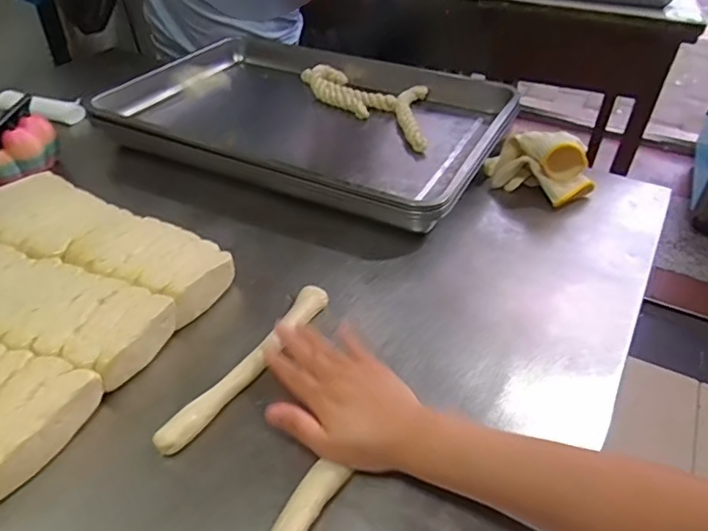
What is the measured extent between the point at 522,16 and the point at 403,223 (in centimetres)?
65.2

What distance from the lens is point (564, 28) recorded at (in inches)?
41.53

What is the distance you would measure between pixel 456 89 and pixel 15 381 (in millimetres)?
771

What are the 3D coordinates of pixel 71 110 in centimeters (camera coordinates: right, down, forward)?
(-47.5, -26.2, 93.8)

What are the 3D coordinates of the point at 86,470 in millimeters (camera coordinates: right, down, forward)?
(-218, 168, 454)

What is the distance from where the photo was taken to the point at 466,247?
0.654m

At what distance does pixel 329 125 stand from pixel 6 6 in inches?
48.18

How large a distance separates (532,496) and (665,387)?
107.6cm

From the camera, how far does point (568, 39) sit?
1067mm

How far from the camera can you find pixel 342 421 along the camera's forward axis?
1.397ft

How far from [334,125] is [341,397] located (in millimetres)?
585

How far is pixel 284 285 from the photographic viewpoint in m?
0.613

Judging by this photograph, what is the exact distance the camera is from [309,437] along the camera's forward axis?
1.406 ft

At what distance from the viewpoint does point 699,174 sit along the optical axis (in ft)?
6.218

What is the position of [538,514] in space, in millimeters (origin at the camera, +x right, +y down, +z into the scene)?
(127, 172, 370)

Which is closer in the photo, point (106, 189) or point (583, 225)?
point (583, 225)

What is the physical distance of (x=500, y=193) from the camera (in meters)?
0.752

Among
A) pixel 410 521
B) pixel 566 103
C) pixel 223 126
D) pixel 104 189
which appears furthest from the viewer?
pixel 566 103

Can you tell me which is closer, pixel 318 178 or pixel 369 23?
pixel 318 178

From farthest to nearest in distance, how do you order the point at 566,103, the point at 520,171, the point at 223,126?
the point at 566,103 > the point at 223,126 > the point at 520,171

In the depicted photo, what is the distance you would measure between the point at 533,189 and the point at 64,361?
1.932ft

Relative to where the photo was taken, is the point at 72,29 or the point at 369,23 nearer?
the point at 72,29

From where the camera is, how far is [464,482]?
1.288ft
